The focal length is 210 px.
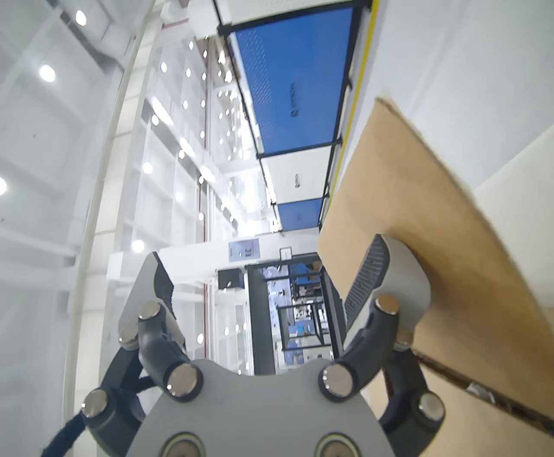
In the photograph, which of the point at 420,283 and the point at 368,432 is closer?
the point at 368,432

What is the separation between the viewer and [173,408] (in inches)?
2.04

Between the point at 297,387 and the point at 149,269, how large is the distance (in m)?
0.081

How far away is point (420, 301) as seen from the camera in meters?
0.073

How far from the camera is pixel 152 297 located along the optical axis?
3.40 inches

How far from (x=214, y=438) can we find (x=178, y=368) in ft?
0.061

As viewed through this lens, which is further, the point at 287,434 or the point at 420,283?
the point at 420,283

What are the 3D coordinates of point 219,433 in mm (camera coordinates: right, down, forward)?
(-12, 48, 48)

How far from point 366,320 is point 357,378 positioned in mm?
18

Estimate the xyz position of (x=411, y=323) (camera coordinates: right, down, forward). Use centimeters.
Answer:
(5.1, 3.3, 7.3)

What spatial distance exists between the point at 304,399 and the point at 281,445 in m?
0.011

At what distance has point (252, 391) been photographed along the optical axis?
54mm

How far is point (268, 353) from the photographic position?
33.78 inches

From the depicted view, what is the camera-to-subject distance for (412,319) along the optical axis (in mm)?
72

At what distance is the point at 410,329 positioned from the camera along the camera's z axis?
7.3 cm

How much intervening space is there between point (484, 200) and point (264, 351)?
2.727 feet

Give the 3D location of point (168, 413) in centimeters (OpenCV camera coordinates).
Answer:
(-2.5, 4.6, 5.1)

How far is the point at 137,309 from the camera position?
0.083m

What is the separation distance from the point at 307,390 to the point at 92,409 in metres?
0.063

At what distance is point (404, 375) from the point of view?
67mm
